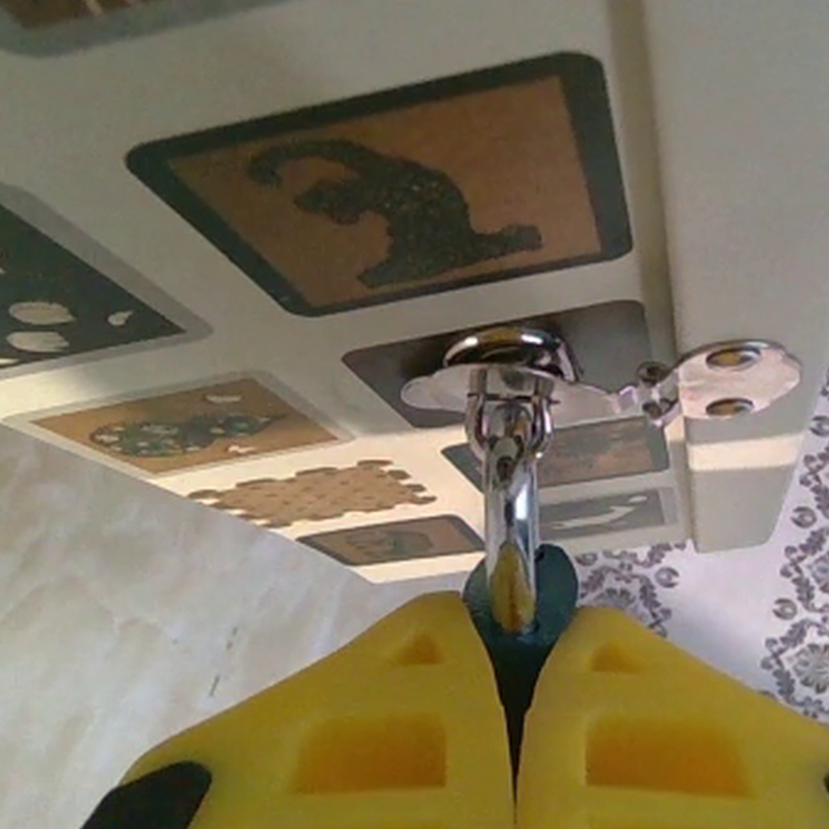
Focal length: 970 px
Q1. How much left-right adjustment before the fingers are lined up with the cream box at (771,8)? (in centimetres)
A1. Right by 1.4 cm

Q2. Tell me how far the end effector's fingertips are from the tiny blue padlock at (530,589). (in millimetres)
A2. 13 mm

